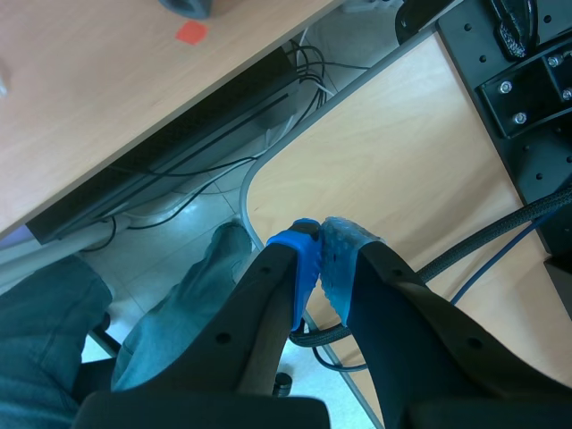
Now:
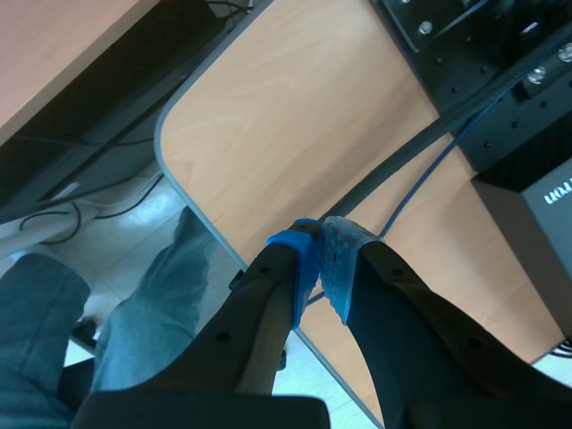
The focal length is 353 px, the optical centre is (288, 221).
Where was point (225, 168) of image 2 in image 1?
hidden
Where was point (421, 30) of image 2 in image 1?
[515, 120]
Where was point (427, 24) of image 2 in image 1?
[522, 115]
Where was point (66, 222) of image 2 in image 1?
[102, 232]
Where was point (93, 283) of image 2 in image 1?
[116, 291]
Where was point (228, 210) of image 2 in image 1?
hidden
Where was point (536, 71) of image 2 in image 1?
out of view
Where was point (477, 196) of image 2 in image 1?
[548, 277]
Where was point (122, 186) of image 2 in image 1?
[157, 199]
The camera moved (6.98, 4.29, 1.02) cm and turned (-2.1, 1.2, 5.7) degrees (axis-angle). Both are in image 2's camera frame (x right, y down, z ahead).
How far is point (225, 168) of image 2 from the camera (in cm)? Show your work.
In image 1: hidden, so can't triangulate
Estimated depth ≈ 33.6 cm
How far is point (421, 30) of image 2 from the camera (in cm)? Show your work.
In image 1: (515, 120)
Lens distortion: small
With the camera's turn undone = (515, 120) rotated by (2.1, -1.2, -5.7) degrees = (496, 85)
Shift in x = 496 - 421 = 75 px
Pixels from centre = 496 - 288 = 208 px
Depth = (focal length × move right - pixels from centre × move ahead) / shift = (353 × 6.98 - 208 × 1.02) / 75 = (2463.94 - 212.16) / 75 = 2251.78 / 75 = 30.0 cm
